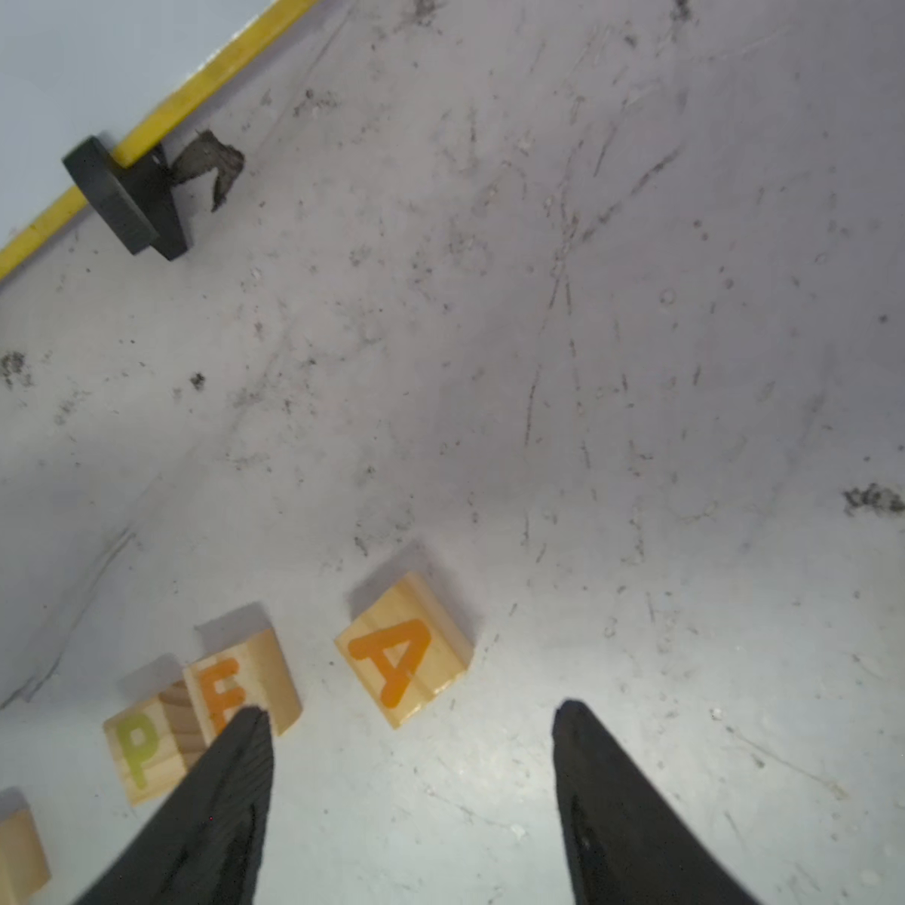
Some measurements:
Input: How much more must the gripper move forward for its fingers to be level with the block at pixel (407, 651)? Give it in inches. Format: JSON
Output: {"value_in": 1.7}
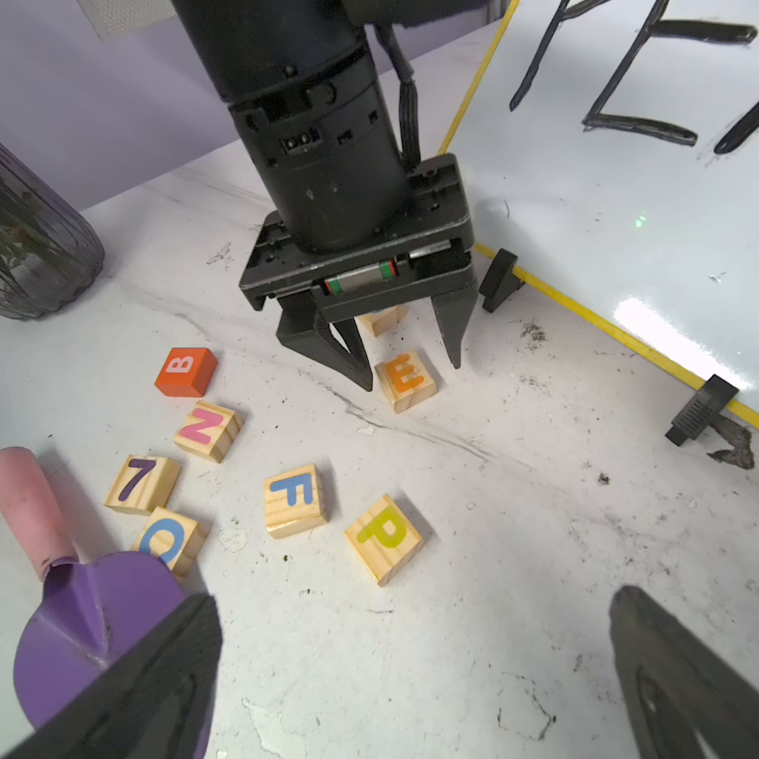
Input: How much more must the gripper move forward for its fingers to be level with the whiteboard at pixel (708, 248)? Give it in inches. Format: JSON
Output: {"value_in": 6.5}
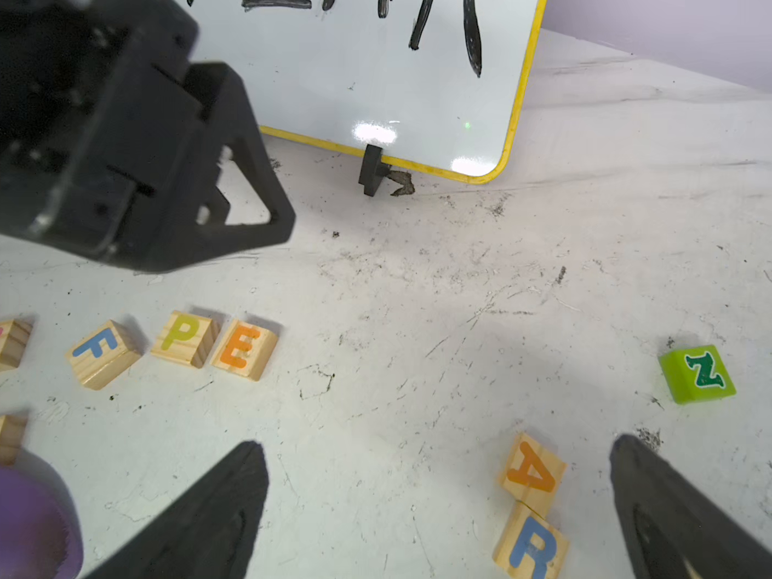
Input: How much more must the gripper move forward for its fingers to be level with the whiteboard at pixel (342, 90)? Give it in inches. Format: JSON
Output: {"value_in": 10.5}
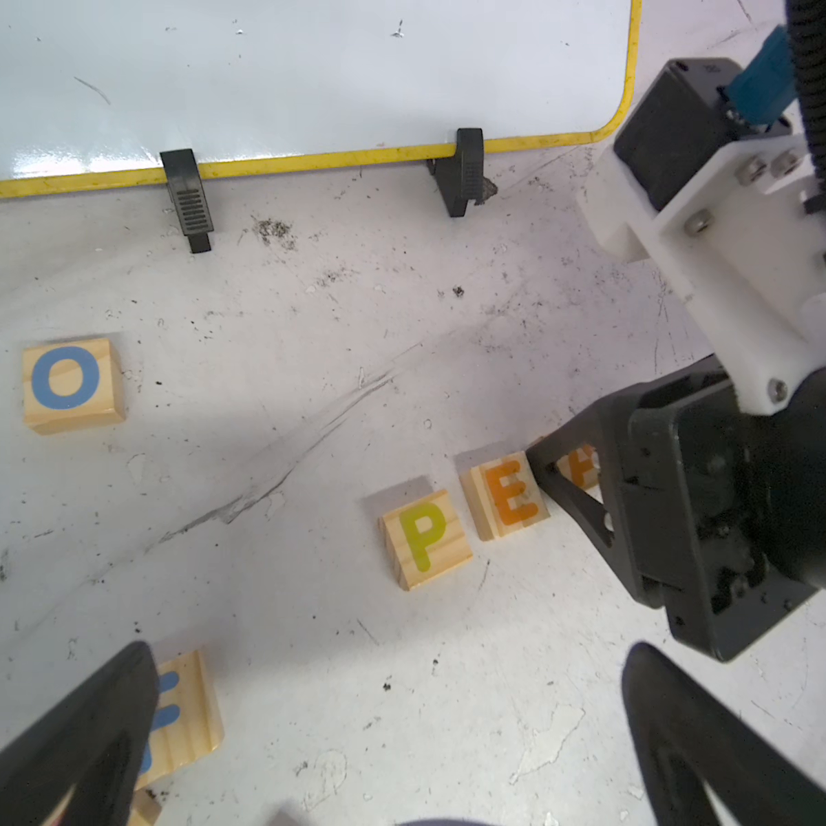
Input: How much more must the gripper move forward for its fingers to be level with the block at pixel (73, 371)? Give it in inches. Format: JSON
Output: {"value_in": 4.0}
